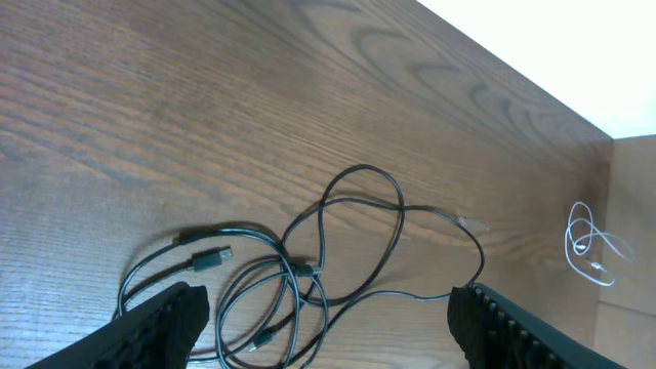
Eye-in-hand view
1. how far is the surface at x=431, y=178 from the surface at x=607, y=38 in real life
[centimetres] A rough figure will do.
Approx. 34 centimetres.
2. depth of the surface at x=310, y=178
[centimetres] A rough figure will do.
Approx. 40 centimetres.
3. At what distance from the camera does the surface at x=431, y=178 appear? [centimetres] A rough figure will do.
Approx. 51 centimetres.
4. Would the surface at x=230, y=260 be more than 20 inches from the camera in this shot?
No.
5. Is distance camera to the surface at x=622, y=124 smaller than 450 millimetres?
No.
